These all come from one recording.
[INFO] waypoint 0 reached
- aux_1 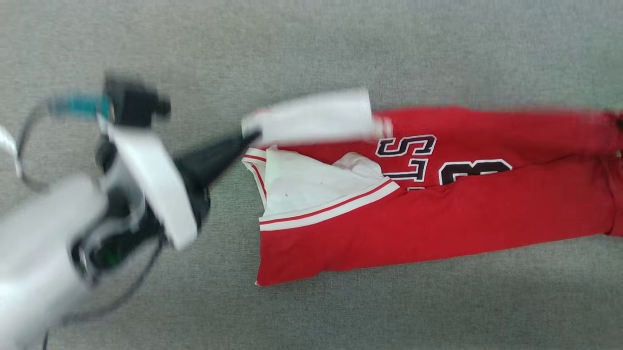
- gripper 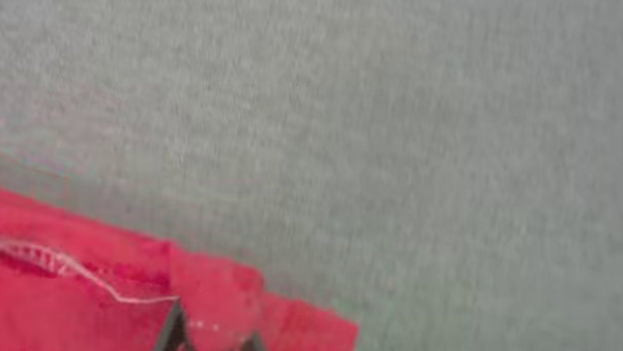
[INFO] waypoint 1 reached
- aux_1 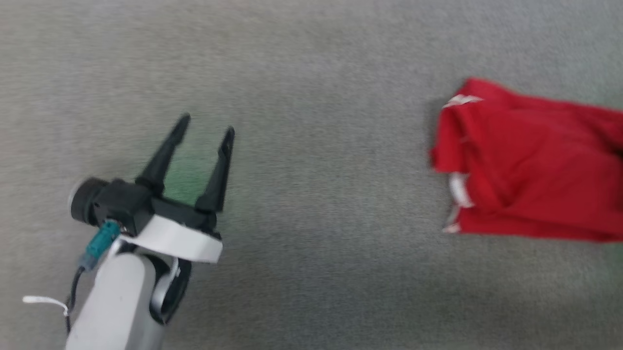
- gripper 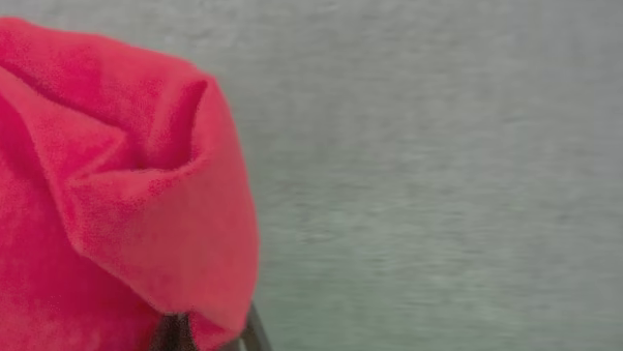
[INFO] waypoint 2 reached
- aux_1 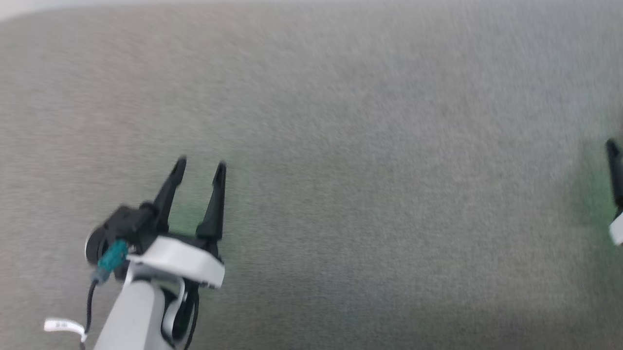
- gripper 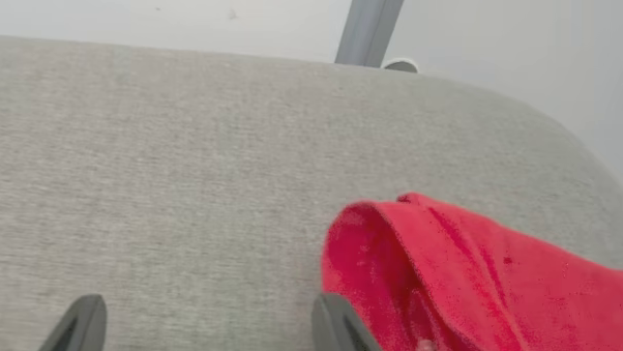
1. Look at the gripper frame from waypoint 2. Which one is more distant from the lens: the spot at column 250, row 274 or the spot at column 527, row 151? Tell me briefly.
It's the spot at column 527, row 151.
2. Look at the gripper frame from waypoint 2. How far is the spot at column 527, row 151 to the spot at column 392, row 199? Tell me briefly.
It comes to 10.2 centimetres.
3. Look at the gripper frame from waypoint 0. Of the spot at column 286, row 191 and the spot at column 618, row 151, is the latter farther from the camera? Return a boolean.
True
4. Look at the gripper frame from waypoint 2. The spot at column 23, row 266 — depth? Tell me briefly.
It's roughly 15.5 centimetres from the lens.
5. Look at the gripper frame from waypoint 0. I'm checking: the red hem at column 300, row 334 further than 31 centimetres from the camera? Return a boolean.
False
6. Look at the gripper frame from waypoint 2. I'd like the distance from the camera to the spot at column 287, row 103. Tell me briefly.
27.9 centimetres, roughly.
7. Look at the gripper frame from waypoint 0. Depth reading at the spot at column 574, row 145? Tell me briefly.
The camera is 19.6 centimetres from the spot at column 574, row 145.
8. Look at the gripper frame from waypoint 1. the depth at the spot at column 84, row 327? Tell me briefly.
It's about 10.3 centimetres away.
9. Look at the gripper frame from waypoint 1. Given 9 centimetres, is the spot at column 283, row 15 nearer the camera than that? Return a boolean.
False
